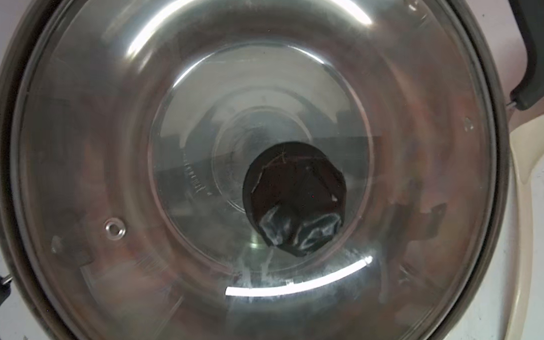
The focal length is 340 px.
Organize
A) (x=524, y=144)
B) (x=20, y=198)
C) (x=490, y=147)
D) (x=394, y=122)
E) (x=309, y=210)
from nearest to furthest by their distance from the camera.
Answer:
(x=309, y=210), (x=20, y=198), (x=490, y=147), (x=394, y=122), (x=524, y=144)

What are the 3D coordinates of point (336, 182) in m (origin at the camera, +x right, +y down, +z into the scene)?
(0.027, 0.005, 0.133)

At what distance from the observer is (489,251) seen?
0.190 metres

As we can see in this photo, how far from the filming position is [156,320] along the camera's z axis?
21.6 centimetres

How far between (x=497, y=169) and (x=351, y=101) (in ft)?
0.423

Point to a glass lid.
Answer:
(233, 44)

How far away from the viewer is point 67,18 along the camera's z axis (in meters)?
0.170

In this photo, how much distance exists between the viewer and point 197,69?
10.60 inches

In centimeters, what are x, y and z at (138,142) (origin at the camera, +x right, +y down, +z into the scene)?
(-9.7, -1.9, 25.8)

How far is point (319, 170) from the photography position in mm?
132

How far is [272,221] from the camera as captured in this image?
129 millimetres

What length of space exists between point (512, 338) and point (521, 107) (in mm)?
276

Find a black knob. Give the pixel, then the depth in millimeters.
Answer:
[293, 197], 128 millimeters

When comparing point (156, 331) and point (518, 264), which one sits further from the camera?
point (518, 264)

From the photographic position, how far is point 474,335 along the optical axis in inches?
13.09

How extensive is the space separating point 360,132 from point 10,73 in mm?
238

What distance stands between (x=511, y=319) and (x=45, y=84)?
0.441 meters

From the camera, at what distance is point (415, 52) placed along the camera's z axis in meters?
0.212

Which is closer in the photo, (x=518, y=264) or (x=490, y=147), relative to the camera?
(x=490, y=147)
